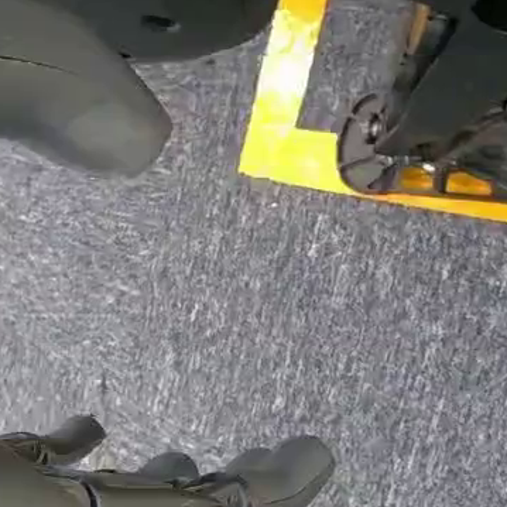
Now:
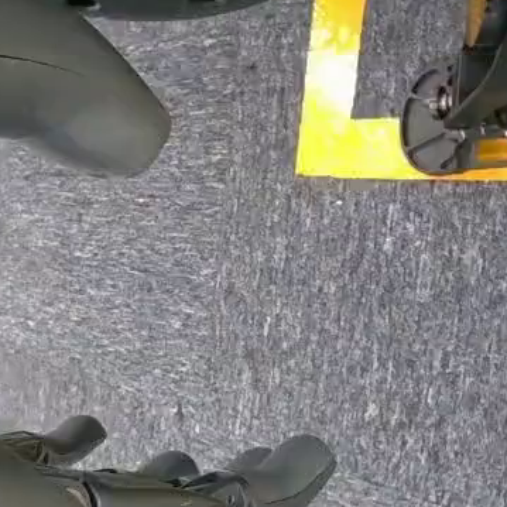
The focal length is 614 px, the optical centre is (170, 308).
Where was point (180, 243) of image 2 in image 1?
[122, 222]
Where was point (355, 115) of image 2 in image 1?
[299, 124]
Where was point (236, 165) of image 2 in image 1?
[184, 155]
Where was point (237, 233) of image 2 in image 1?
[178, 220]
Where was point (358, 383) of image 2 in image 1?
[270, 376]
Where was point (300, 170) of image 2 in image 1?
[242, 168]
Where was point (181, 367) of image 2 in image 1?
[110, 342]
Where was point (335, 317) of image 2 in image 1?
[257, 312]
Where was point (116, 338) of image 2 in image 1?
[51, 305]
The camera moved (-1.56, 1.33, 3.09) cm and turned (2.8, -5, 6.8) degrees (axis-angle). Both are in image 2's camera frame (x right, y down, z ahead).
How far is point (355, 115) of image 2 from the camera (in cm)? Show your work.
Match in image 1: (299, 124)
Lens distortion: small
Without the rotation = (299, 124) rotated by (-2.8, 5, -6.8) degrees = (332, 136)
Parallax in x = 332 - 355 = -23 px
Pixels from centre = 332 - 170 = 162 px
Depth = (focal length · move right - pixels from centre · move ahead) / parallax = (614 · (-1.56) - 162 · 3.09) / (-23) = (-957.84 - 500.58) / (-23) = -1458.42 / (-23) = 63.4 cm
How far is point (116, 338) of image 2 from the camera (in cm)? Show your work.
Match in image 1: (51, 305)
Lens distortion: small
Without the rotation = (51, 305) rotated by (-2.8, 5, -6.8) degrees = (108, 346)
Parallax in x = 108 - 116 = -8 px, too small to triangulate
Depth by eye ≈ 87.3 cm
